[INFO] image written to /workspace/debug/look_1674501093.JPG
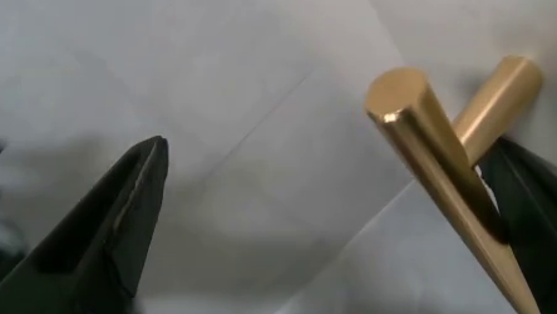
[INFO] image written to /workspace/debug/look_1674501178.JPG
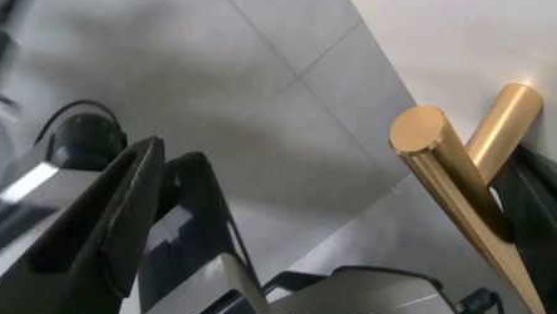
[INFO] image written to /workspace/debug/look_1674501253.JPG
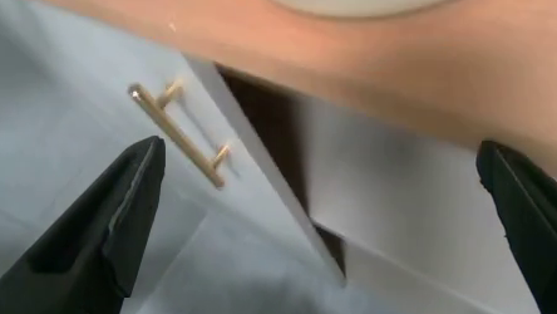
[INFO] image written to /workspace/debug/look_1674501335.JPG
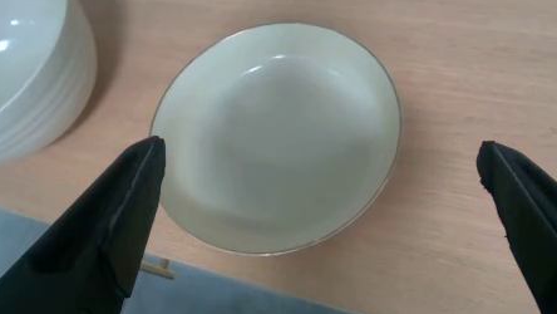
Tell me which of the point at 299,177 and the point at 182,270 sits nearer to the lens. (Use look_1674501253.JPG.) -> The point at 299,177.
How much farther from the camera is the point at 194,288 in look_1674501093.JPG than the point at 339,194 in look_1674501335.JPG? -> 21.7 inches.
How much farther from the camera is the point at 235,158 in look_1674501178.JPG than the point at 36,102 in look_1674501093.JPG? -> 9.8 inches.
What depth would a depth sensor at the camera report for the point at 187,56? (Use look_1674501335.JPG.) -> 12.0 inches.
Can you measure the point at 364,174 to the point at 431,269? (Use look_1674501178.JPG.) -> 8.7 inches.
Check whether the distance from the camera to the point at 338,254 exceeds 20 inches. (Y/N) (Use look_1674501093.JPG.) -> Y.
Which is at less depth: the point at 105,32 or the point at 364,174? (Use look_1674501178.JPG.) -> The point at 105,32.
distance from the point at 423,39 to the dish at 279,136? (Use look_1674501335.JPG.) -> 4.6 inches.
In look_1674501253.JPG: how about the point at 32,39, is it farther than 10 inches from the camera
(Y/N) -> Y.
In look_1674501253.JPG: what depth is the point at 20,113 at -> 23.7 inches.
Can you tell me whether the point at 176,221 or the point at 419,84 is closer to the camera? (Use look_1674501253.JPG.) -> The point at 419,84.
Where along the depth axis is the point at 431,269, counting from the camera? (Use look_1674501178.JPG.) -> 30.3 inches.
